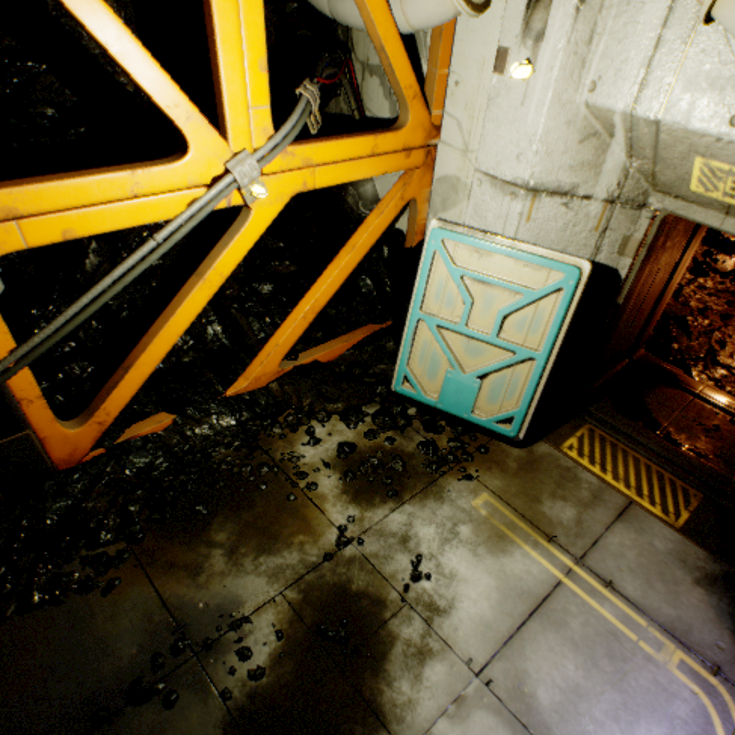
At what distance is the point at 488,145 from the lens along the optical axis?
4729mm

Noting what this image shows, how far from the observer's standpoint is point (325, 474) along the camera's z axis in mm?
4900

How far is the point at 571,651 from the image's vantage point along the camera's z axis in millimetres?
3597

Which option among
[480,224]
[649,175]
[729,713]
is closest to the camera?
[729,713]

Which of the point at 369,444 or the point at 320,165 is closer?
the point at 320,165

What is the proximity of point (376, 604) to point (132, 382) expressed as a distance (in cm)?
297

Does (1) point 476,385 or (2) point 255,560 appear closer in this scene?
(2) point 255,560

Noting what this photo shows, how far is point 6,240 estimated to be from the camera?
3439mm

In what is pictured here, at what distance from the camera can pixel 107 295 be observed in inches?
156

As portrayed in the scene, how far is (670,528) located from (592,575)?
1125 millimetres

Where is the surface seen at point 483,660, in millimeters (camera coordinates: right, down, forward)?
(904, 2281, 3519)

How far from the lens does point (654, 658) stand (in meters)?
3.57

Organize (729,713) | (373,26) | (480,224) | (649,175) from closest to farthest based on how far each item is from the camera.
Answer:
(729,713)
(649,175)
(373,26)
(480,224)

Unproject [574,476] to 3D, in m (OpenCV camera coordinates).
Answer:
(2.25, 1.19, 5.05)

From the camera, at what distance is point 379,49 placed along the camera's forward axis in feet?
15.5

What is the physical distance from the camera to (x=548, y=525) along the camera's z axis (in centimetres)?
453

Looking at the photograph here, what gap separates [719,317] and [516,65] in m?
5.87

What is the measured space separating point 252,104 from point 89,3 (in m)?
1.19

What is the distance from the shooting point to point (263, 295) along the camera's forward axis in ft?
20.6

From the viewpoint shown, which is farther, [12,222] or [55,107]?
[55,107]

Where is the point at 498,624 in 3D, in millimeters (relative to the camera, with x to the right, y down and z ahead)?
(1082, 2117, 3747)

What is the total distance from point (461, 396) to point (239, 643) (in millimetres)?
3203

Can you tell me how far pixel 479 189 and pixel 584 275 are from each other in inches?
54.0
